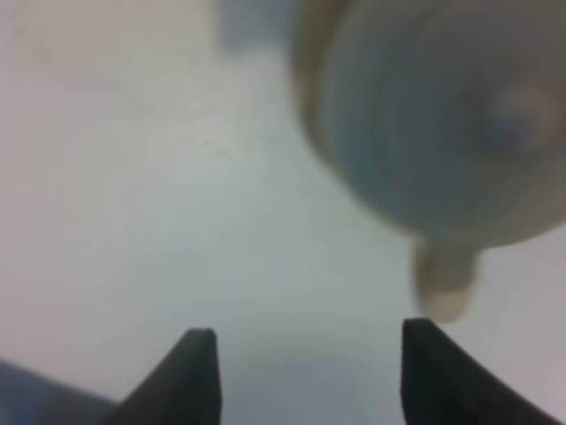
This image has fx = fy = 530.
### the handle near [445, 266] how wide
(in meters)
Around 0.023 meters, I'd say.

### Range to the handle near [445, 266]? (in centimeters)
Somewhere near 21.4 centimeters.

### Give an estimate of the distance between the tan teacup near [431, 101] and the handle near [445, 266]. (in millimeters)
approx 67 millimeters

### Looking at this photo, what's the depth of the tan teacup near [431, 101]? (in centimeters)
Roughly 18.7 centimeters.

